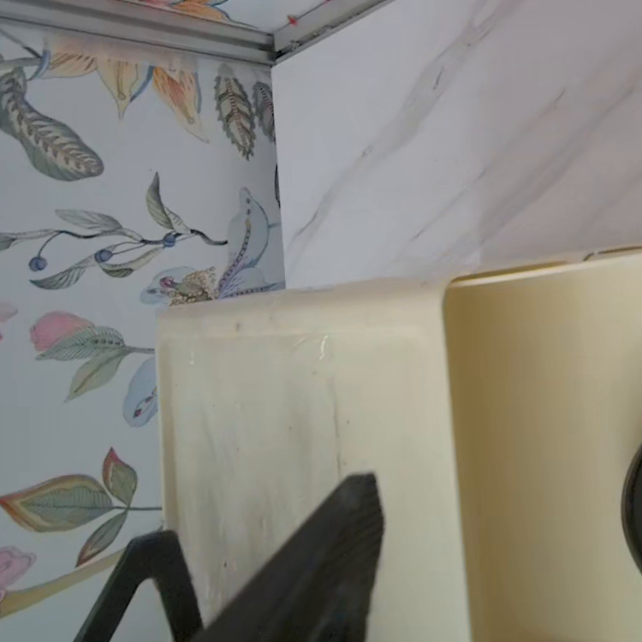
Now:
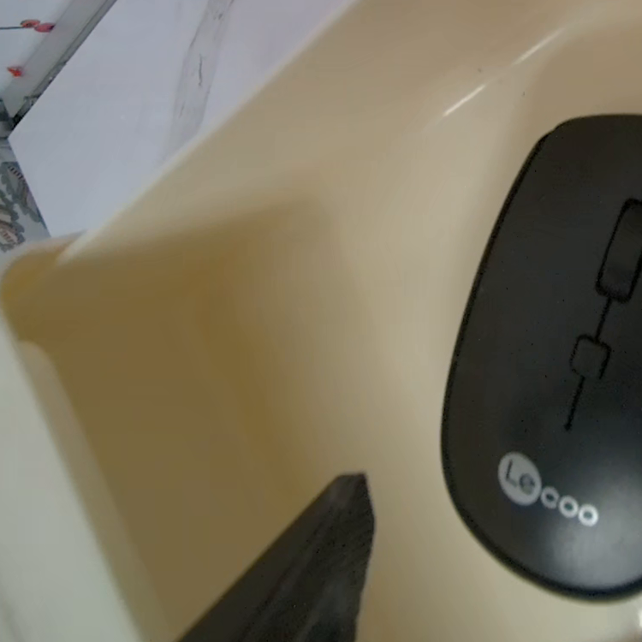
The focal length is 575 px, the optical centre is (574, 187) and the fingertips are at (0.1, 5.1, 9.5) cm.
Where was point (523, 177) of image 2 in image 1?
out of view
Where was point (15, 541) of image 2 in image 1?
[371, 432]
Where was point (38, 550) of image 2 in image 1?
[385, 444]
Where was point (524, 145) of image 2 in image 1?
out of view
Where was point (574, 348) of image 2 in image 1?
out of view
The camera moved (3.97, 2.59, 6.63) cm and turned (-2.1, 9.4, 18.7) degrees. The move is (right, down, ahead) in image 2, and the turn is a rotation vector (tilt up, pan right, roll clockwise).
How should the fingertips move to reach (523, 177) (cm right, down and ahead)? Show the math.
Match in image 1: out of view, so can't triangulate
Depth by eye ≈ 13.1 cm
Right of the camera = (x - centre x) · depth / focal length = (523 - 574) · 13.1 / 575 = -1.2 cm
Down from the camera = (y - centre y) · depth / focal length = (177 - 187) · 13.1 / 575 = -0.2 cm
From the fingertips = (right, down, depth) - fingertips = (-1.2, -0.2, 13.1) - (0.1, 5.1, 9.5) = (-1.3, -5.3, 3.6) cm
Between the fingers? no
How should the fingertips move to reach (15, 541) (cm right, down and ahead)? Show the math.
Match in image 1: (371, 432)
Lens distortion: small
With the camera's turn undone = (371, 432) rotated by (2.1, -9.4, -18.7) degrees = (357, 492)
Parallax in x = 357 - 15 = 342 px
Pixels from centre = 357 - 574 = -217 px
Depth = (focal length · move right - pixels from centre · move ahead) / parallax = (575 · 3.97 - (-217) · 6.63) / 342 = (2282.75 - (-1438.71)) / 342 = 3721.46 / 342 = 10.9 cm
Right of the camera ≈ -10.6 cm
Down from the camera ≈ 6.3 cm
From the fingertips = (right, down, depth) - fingertips = (-10.6, 6.3, 10.9) - (0.1, 5.1, 9.5) = (-10.7, 1.2, 1.4) cm
Between the fingers? no
